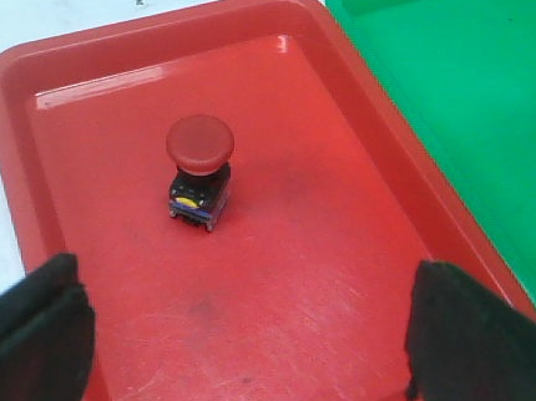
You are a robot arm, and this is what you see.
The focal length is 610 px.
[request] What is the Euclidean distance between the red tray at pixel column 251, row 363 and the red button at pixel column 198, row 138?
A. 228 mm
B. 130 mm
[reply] B.
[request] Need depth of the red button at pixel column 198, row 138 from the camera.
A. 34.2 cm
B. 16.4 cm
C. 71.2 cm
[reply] A.
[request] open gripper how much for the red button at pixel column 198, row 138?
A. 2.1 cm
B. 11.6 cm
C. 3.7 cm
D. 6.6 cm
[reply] C.
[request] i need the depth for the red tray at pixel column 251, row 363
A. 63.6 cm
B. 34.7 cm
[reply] B.
